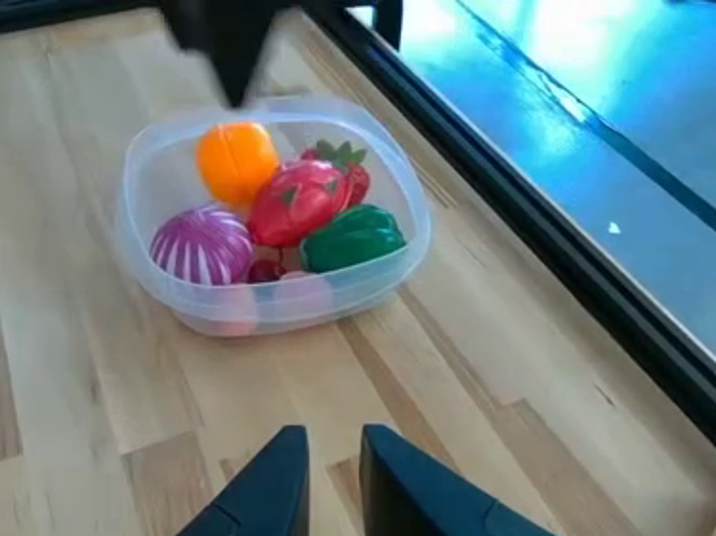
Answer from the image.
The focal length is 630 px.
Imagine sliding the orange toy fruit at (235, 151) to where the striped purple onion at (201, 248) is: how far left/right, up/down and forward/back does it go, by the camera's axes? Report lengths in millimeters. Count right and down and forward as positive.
(-17, +64, -30)

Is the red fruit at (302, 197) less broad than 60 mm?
yes

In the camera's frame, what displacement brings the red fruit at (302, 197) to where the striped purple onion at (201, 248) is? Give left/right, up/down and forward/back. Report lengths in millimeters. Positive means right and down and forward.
(-56, +31, -9)

